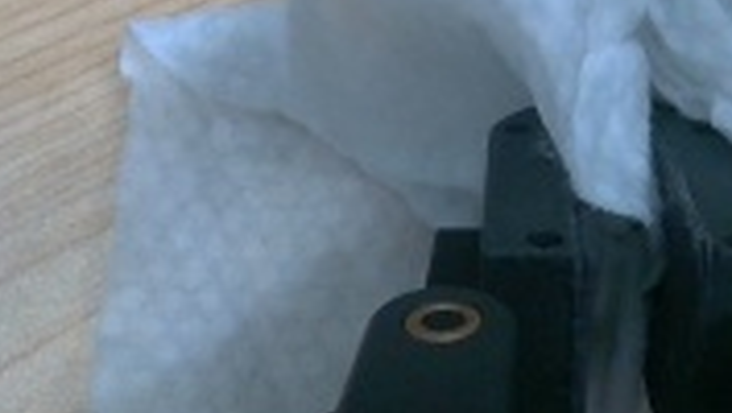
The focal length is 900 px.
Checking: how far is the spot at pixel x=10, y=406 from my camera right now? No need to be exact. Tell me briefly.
The spot at pixel x=10, y=406 sits 11 cm from the camera.
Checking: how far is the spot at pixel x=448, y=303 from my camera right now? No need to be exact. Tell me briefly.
The spot at pixel x=448, y=303 sits 7 cm from the camera.
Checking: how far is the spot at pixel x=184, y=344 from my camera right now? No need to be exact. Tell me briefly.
The spot at pixel x=184, y=344 sits 10 cm from the camera.
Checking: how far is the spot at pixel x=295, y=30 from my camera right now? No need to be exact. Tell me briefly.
The spot at pixel x=295, y=30 sits 10 cm from the camera.
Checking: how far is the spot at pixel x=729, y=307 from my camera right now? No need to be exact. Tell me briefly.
The spot at pixel x=729, y=307 sits 7 cm from the camera.
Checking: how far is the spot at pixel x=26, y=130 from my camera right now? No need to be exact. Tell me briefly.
The spot at pixel x=26, y=130 sits 12 cm from the camera.
